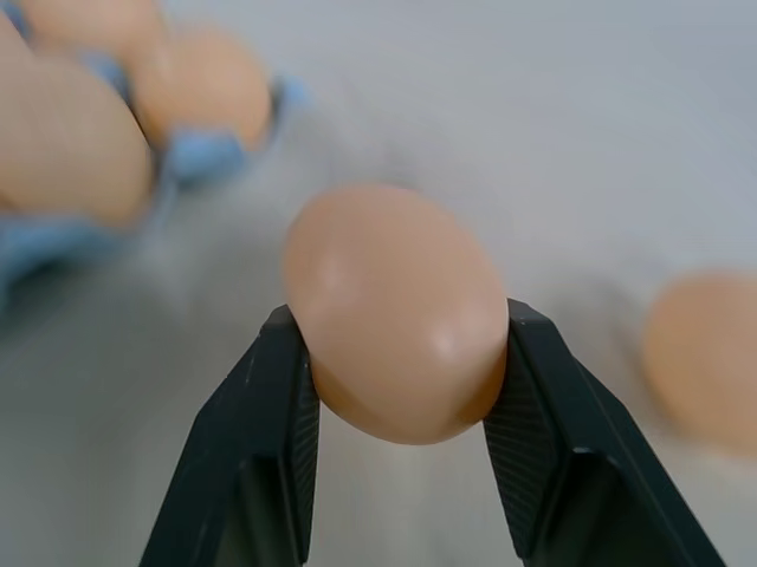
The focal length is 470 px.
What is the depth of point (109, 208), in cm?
12.2
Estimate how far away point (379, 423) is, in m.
0.071
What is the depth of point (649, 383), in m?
0.135
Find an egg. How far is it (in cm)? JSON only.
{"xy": [395, 292], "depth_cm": 7.1}
